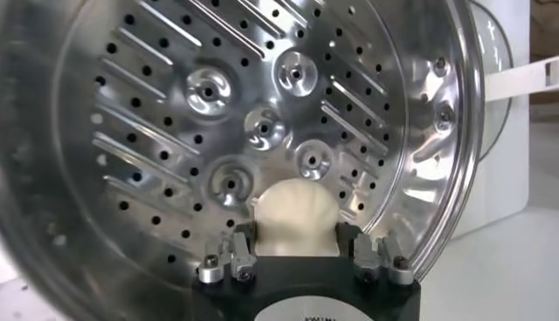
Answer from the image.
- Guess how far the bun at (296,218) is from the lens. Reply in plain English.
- Looking through the camera, the bun at (296,218) is about 9.1 in away.
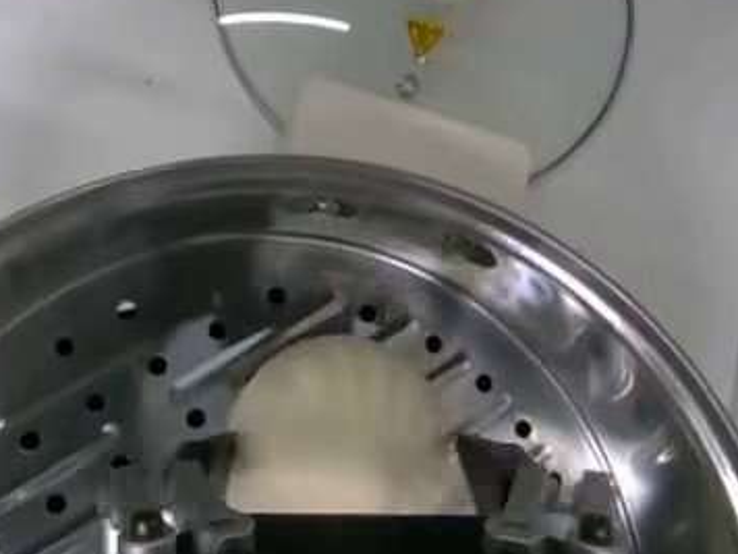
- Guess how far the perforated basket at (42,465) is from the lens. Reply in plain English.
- Looking through the camera, the perforated basket at (42,465) is about 8.7 in away.
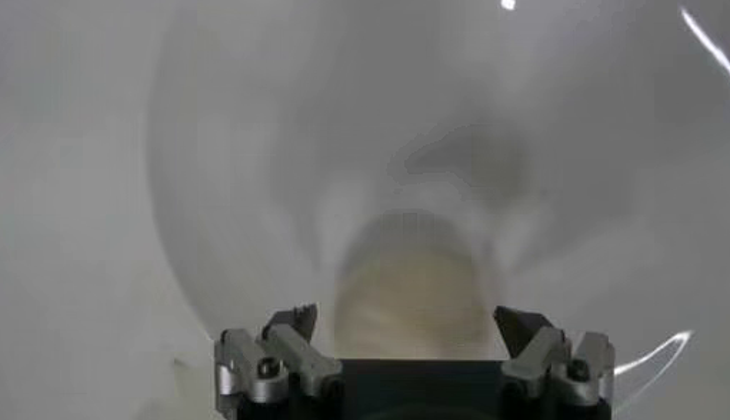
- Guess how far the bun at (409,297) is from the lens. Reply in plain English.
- Looking through the camera, the bun at (409,297) is about 10.2 in away.
